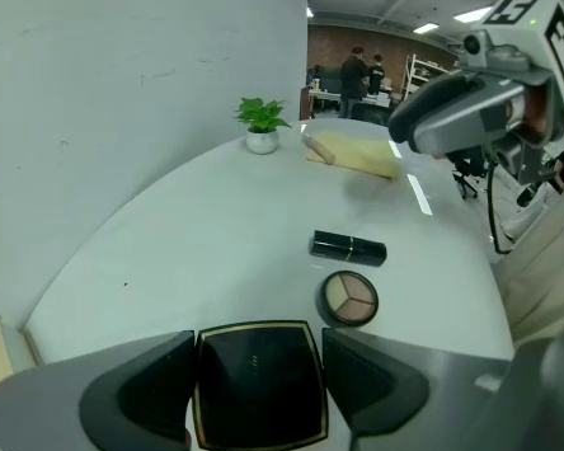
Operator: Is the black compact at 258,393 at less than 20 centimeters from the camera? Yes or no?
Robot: Yes.
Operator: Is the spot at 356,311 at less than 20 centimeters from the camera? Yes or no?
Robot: Yes.
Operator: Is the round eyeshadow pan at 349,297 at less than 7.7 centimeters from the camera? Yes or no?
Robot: No.
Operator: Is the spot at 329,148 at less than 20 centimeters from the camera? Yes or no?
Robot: No.
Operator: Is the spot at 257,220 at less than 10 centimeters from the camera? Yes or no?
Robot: No.
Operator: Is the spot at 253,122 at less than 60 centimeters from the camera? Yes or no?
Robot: Yes.
